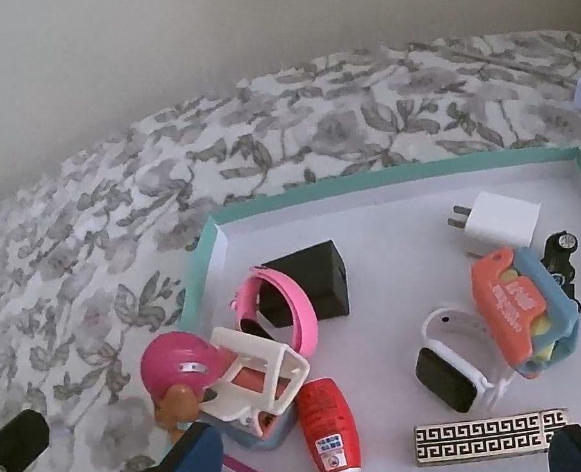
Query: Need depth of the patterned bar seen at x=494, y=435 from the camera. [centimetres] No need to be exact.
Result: 15 centimetres
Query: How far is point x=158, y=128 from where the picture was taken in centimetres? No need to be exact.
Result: 56 centimetres
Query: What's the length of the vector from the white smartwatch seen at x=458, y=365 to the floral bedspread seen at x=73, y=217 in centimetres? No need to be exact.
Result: 53 centimetres
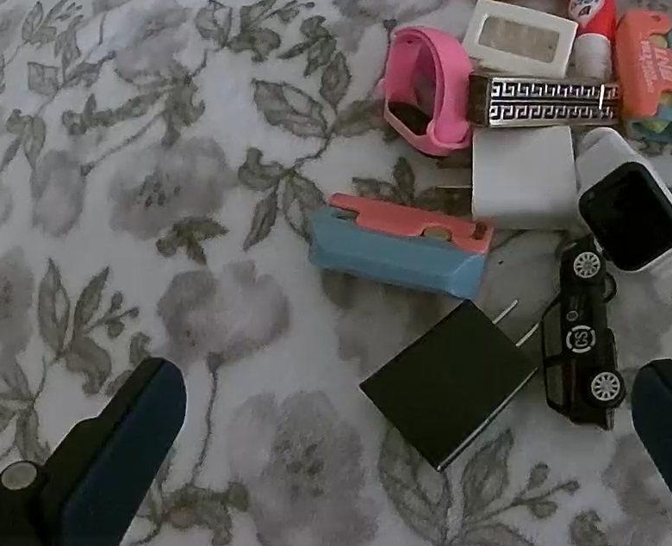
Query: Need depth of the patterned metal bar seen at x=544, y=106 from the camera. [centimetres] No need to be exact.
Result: 19 centimetres
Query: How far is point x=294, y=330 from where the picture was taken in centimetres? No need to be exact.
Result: 22 centimetres
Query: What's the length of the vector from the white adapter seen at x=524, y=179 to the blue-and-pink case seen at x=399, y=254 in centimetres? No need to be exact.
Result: 6 centimetres
